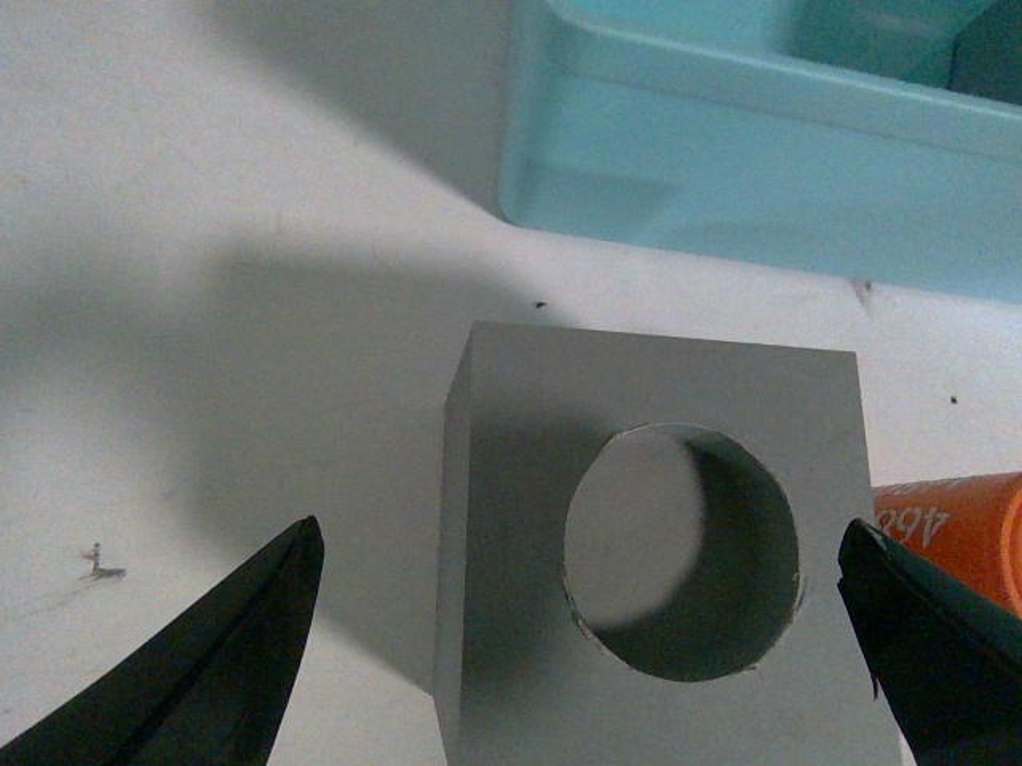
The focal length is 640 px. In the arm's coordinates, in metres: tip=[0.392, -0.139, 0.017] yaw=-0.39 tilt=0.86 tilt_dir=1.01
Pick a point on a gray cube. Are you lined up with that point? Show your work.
Gray cube: pixel (746, 674)
Going straight down, the gripper lands at: (534, 538)
Error right in the image ≈ 0.043 m
Error up in the image ≈ -0.025 m
Image right, in the arm's axes = (cos(yaw), sin(yaw)) = (cos(-0.39), sin(-0.39)) = (0.925, -0.380)
Image up, in the arm's axes = (-sin(yaw), cos(yaw)) = (0.380, 0.925)
Move = error right × image right + error up × image up = 0.043 × (0.925, -0.380) + (-0.025) × (0.380, 0.925) = (0.030, -0.039) m
New position = tip + move = (0.392, -0.139) + (0.030, -0.039) = (0.422, -0.178) m
Length of the move = √(0.030² + (-0.039)²) = 0.049 m
Lined up (within 0.02 m)? 0.049 ≥ 0.02, so no
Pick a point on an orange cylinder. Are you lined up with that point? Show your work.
Orange cylinder: pixel (960, 522)
Going straight down, the gripper lands at: (534, 538)
Error right in the image ≈ 0.109 m
Error up in the image ≈ 0.008 m
Image right, in the arm's axes = (cos(yaw), sin(yaw)) = (cos(-0.39), sin(-0.39)) = (0.925, -0.380)
Image up, in the arm's axes = (-sin(yaw), cos(yaw)) = (0.380, 0.925)
Move = error right × image right + error up × image up = 0.109 × (0.925, -0.380) + 0.008 × (0.380, 0.925) = (0.104, -0.034) m
New position = tip + move = (0.392, -0.139) + (0.104, -0.034) = (0.496, -0.173) m
Length of the move = √(0.104² + (-0.034)²) = 0.109 m
Lined up (within 0.02 m)? 0.109 ≥ 0.02, so no
